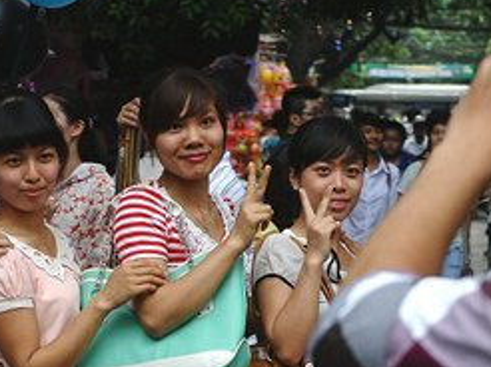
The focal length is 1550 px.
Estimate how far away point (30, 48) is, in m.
6.69
